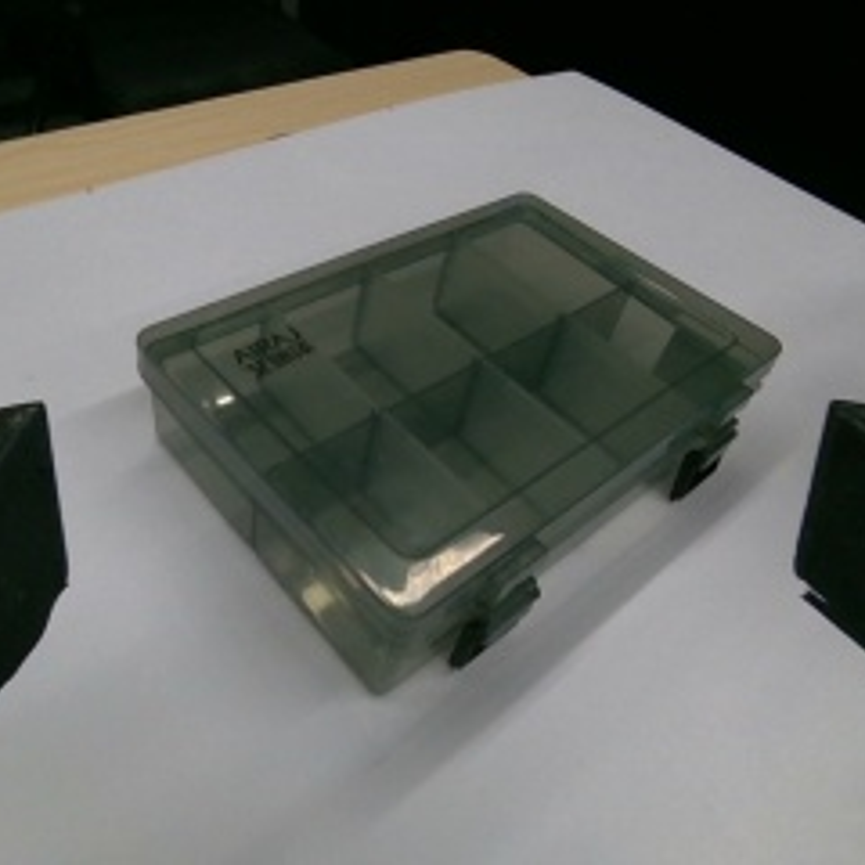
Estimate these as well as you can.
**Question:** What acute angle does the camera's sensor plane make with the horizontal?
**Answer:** 45°

